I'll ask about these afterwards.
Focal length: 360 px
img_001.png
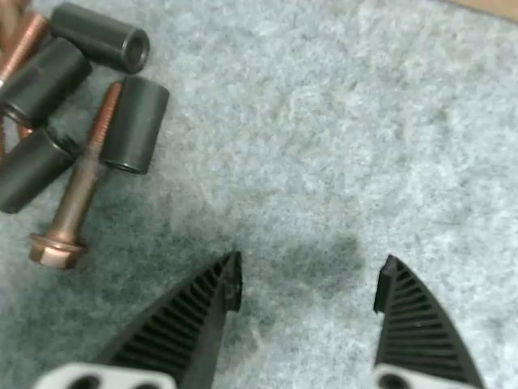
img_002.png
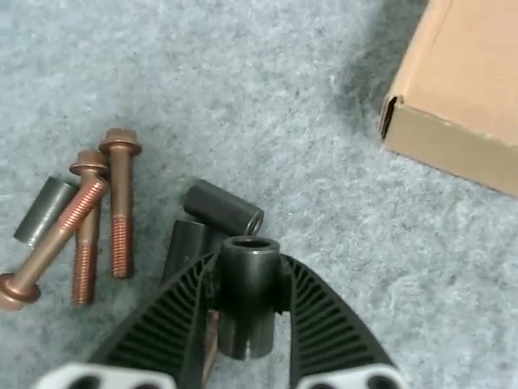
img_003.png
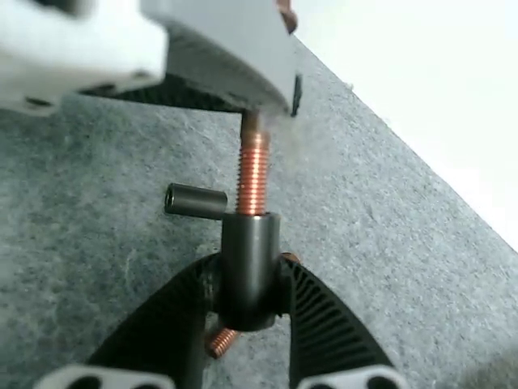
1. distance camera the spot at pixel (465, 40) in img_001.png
Approximately 141 mm.
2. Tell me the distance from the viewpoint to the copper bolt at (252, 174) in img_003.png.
Approximately 111 mm.
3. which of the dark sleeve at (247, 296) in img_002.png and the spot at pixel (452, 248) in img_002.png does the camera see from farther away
The spot at pixel (452, 248) in img_002.png.
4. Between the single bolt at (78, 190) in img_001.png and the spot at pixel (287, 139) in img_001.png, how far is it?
Approximately 77 mm.
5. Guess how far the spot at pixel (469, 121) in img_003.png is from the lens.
Approximately 380 mm.
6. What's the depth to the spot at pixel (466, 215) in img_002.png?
Approximately 157 mm.
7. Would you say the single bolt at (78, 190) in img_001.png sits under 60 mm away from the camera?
Nope.
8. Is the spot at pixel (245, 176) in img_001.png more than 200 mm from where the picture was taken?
Nope.
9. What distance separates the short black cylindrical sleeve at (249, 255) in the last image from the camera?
Approximately 109 mm.
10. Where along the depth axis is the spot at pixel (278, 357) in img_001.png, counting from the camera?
Approximately 127 mm.
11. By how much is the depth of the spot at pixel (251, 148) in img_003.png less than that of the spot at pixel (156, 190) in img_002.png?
72 mm.
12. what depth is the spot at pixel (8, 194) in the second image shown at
Approximately 192 mm.
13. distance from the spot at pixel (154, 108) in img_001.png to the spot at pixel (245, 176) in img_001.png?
Approximately 42 mm.
